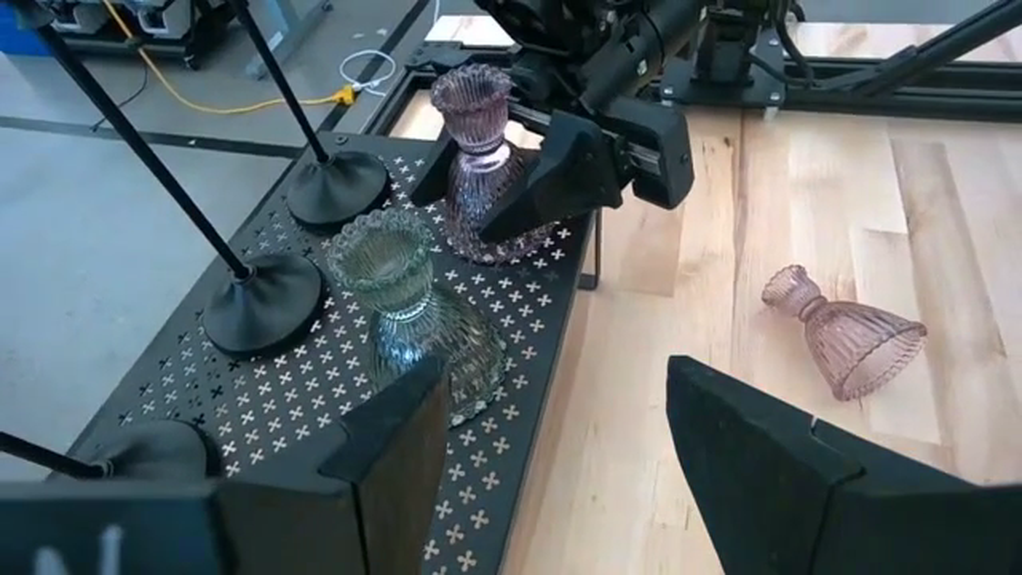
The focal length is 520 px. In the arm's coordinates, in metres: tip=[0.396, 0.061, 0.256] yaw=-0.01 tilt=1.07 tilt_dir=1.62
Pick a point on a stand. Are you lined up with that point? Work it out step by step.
Stand: at (339, 190)
Going straight down, the gripper lands: below the picture
Offset right in the picture ≈ -0.132 m
Offset up in the picture ≈ 0.203 m
Picture right, in the arm's axes = (cos(yaw), sin(yaw)) = (cos(-0.01), sin(-0.01)) = (1.000, -0.010)
Picture up, in the arm's axes = (-sin(yaw), cos(yaw)) = (0.010, 1.000)
Move = offset right * picture right + offset up * picture up = -0.132 * (1.000, -0.010) + 0.203 * (0.010, 1.000) = (-0.130, 0.204) m
Goal = tip + move = (0.396, 0.061) + (-0.130, 0.204) = (0.266, 0.265) m
Length of the move = sqrt((-0.130)^2 + 0.204^2) = 0.242 m
Lined up (within 0.02 m)? 0.242 >= 0.02, so no
